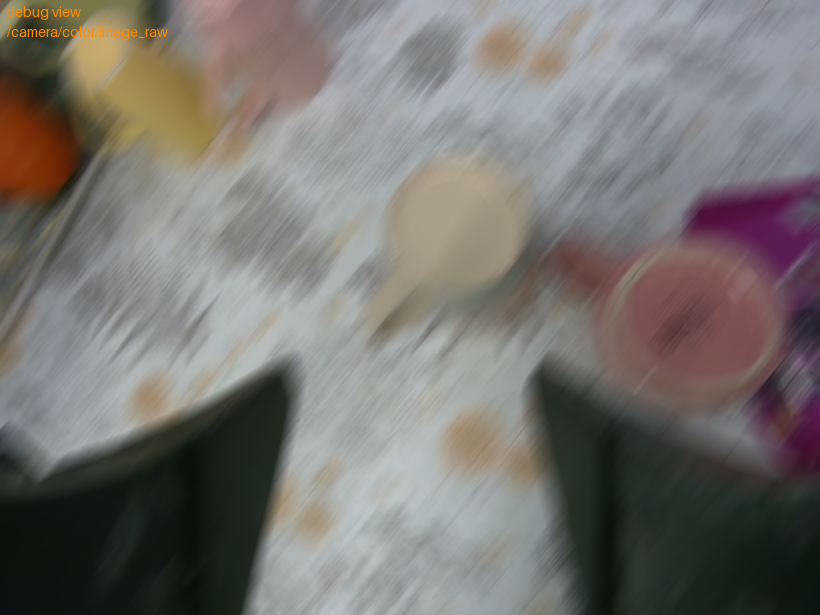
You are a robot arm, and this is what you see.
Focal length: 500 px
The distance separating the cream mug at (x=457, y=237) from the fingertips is 12.1 centimeters.
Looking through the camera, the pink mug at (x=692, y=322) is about 24.5 centimeters away.
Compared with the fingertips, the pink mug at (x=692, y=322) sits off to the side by 13.9 centimeters right.
